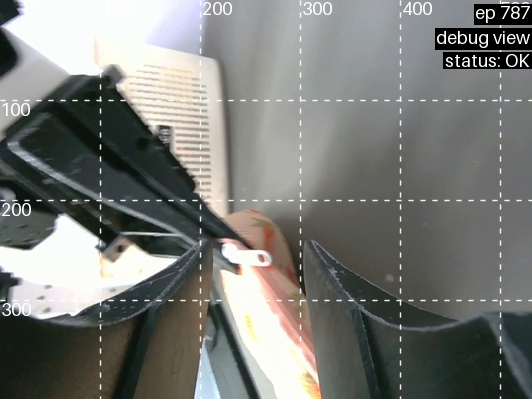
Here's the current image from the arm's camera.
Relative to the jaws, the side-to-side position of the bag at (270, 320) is 0.6 centimetres right.
